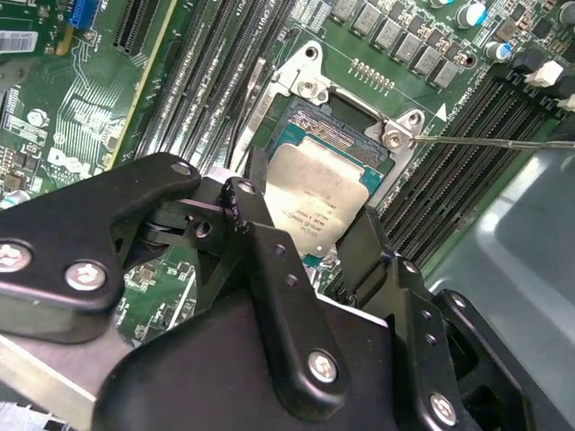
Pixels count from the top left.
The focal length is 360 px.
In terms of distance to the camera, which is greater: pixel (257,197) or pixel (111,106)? pixel (111,106)
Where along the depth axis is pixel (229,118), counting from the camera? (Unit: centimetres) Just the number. 16.1
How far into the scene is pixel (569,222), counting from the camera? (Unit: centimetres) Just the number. 14.9
